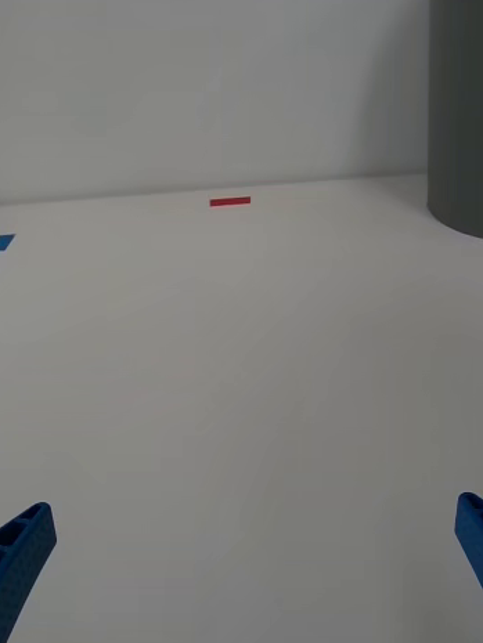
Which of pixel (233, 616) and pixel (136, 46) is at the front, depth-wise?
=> pixel (233, 616)
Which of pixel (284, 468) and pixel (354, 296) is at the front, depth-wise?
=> pixel (284, 468)
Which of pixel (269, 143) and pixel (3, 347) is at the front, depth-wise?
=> pixel (3, 347)
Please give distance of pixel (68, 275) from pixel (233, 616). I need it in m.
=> about 0.355 m
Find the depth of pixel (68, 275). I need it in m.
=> about 0.503 m
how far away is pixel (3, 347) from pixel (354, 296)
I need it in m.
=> about 0.275 m
